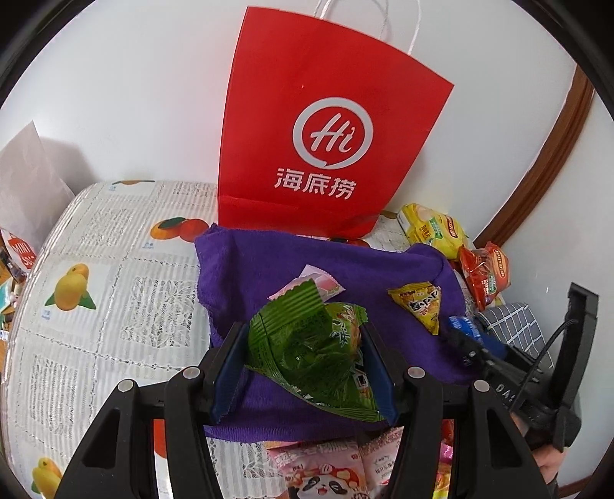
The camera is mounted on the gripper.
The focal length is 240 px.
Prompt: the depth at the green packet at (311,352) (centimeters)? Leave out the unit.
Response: 9.3

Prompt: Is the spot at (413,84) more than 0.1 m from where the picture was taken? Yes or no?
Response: yes

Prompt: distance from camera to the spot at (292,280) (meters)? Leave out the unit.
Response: 0.267

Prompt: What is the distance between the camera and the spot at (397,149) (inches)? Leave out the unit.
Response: 9.2

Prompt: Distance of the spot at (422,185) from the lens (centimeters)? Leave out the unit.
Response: 41.8

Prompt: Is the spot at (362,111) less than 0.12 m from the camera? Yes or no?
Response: no

